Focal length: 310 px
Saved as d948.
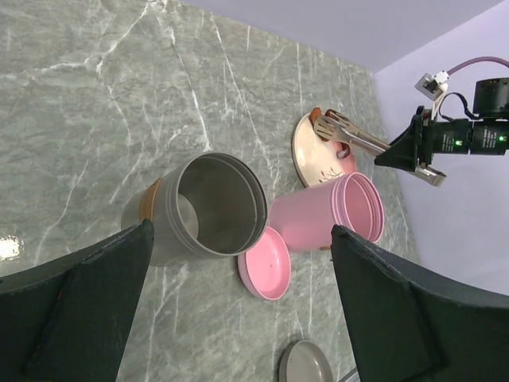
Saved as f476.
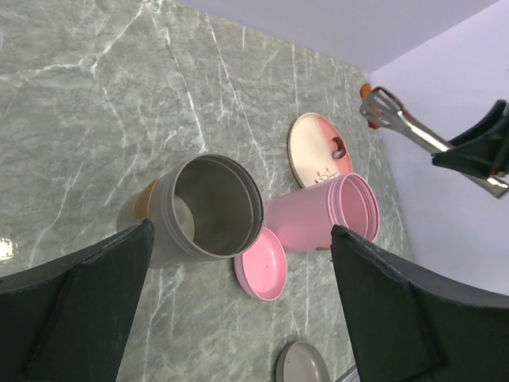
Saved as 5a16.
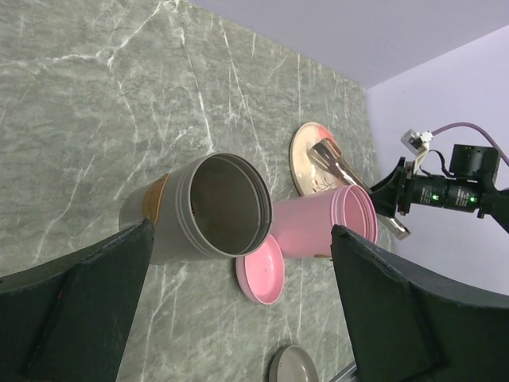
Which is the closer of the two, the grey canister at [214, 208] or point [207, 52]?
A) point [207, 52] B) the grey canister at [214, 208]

B

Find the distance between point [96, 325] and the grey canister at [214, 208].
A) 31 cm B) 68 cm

A

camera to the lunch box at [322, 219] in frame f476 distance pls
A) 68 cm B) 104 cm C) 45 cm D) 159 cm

C

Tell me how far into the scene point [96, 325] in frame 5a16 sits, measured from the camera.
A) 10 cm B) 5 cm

A

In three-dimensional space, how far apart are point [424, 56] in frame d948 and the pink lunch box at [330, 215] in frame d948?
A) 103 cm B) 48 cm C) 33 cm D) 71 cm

D

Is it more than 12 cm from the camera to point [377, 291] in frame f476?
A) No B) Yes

A

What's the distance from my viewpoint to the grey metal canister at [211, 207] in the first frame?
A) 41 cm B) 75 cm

A

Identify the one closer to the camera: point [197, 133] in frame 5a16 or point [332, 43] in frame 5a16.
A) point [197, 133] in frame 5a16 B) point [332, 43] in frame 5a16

A

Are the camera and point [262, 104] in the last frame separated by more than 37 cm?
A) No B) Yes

B

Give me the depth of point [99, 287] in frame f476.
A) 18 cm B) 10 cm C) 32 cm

B

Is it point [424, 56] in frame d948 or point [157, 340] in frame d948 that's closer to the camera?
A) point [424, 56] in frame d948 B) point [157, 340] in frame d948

B

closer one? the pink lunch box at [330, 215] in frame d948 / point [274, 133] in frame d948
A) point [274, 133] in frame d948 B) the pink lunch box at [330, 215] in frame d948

B

